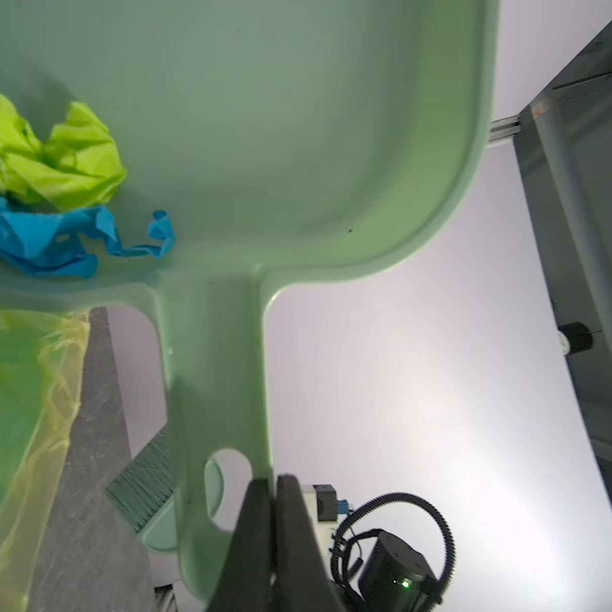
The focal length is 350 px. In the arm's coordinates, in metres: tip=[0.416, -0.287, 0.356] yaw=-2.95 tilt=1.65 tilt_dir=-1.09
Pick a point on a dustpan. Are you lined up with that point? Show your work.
Dustpan: pixel (273, 132)
Spot straight below the gripper: (189, 521)
Gap right in the image ≈ -0.092 m (measured parallel to the ground, though from here the point appears right of the landing spot)
Gap up in the image ≈ 0.031 m
Image right, in the arm's axes = (cos(yaw), sin(yaw)) = (cos(-2.95), sin(-2.95)) = (-0.982, -0.190)
Image up, in the arm's axes = (-sin(yaw), cos(yaw)) = (0.190, -0.982)
Move = gap right × image right + gap up × image up = -0.092 × (-0.982, -0.190) + 0.031 × (0.190, -0.982) = (0.096, -0.013) m
Target = tip + move = (0.416, -0.287) + (0.096, -0.013) = (0.512, -0.300) m
Length of the move = √(0.096² + (-0.013)²) = 0.097 m
Lined up (within 0.02 m)? 0.097 ≥ 0.02, so no
